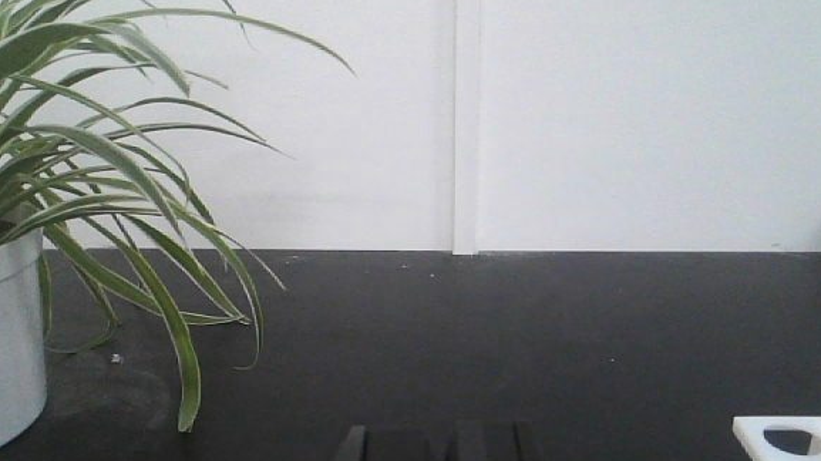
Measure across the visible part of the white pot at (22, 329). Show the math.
Actual size ≈ 12.6 cm
Edge pixels: (22, 238), (22, 430)
Size in pixels = 430 − 238 = 192 px
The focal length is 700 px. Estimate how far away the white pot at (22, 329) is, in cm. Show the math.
Depth = focal length × actual size / size in pixels = 700 × 12.6 / 192 = 45.9 cm
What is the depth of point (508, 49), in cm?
72.8
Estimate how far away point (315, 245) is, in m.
0.805
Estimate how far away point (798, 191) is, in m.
0.788
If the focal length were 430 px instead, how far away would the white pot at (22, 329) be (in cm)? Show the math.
Depth = focal length × actual size / size in pixels = 430 × 12.6 / 192 = 28.2 cm
